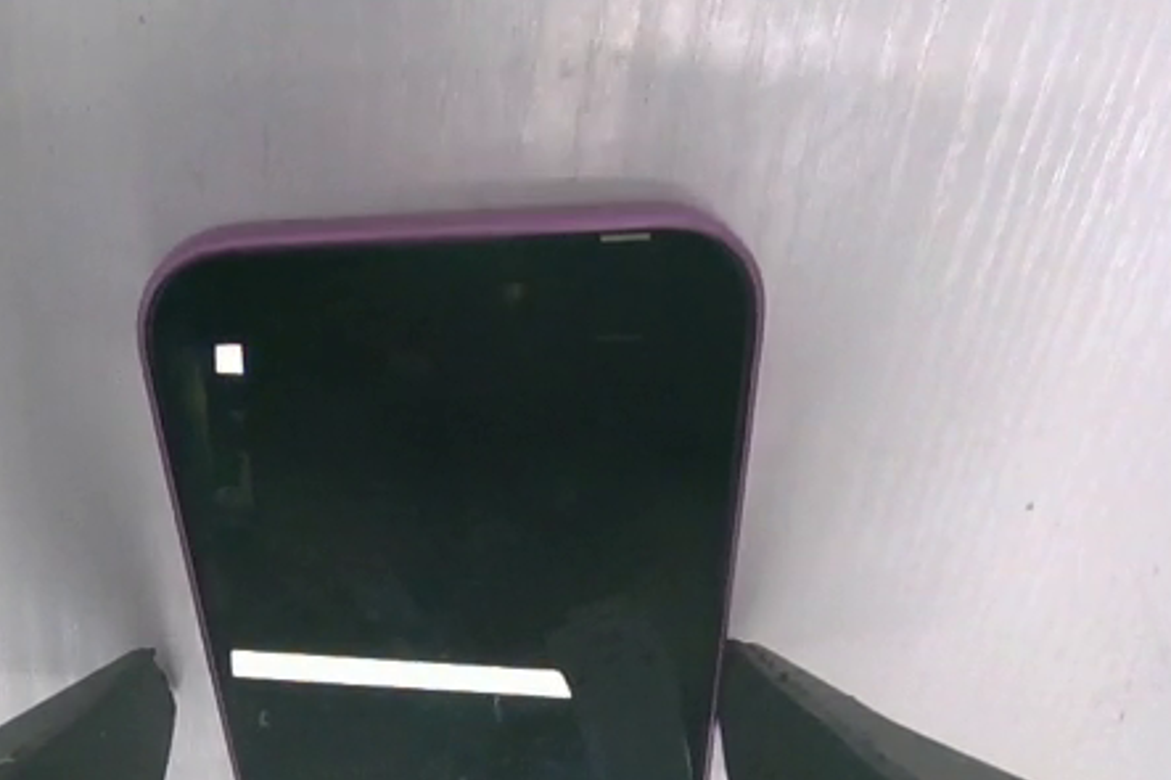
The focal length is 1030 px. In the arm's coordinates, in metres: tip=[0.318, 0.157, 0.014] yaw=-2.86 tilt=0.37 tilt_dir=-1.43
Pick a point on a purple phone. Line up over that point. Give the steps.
Purple phone: pixel (458, 432)
Spot straight below the gripper: (443, 667)
Offset right in the picture ~ 0.002 m
Offset up in the picture ~ 0.040 m
Picture right, in the arm's axes = (cos(yaw), sin(yaw)) = (cos(-2.86), sin(-2.86)) = (-0.961, -0.278)
Picture up, in the arm's axes = (-sin(yaw), cos(yaw)) = (0.278, -0.961)
Move = offset right * picture right + offset up * picture up = 0.002 * (-0.961, -0.278) + 0.040 * (0.278, -0.961) = (0.009, -0.039) m
Goal = tip + move = (0.318, 0.157) + (0.009, -0.039) = (0.327, 0.118) m
Distance to move = sqrt(0.009**2 + (-0.039)**2) = 0.040 m
Lined up before moving (within 0.02 m)? 0.040 >= 0.02, so no
